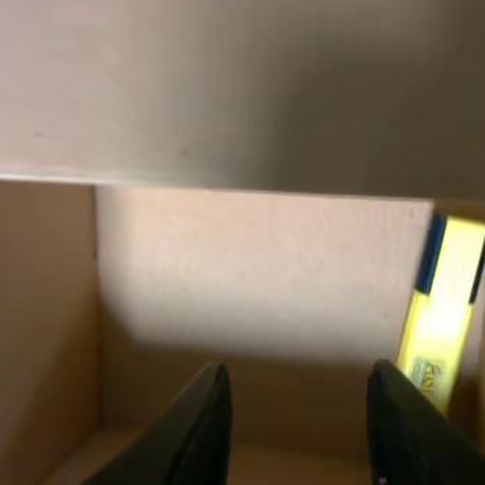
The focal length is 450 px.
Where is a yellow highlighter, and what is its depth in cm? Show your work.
Position in the image: (453, 262)
Opposite edges: (411, 305), (470, 319)
Size in the image = √((470 − 411)² + (319 − 305)²) = 61 px
Actual size ≈ 2.5 cm
Distance = focal length × actual size / size in the image = 450 × 2.5 / 61 = 18.4 cm
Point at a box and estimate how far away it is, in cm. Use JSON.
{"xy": [56, 295], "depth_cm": 18.8}
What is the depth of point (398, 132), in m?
0.098
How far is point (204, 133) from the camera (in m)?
0.104
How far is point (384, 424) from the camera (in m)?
0.079
